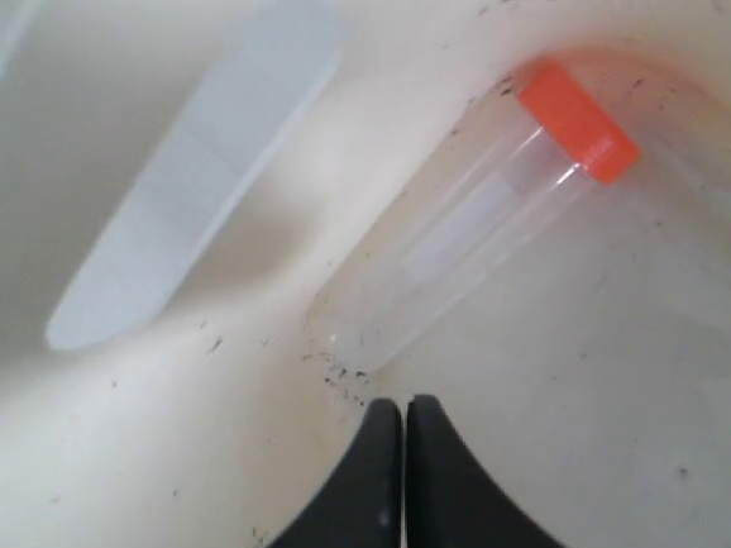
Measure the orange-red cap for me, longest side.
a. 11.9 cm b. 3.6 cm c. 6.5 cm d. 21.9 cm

b. 3.6 cm

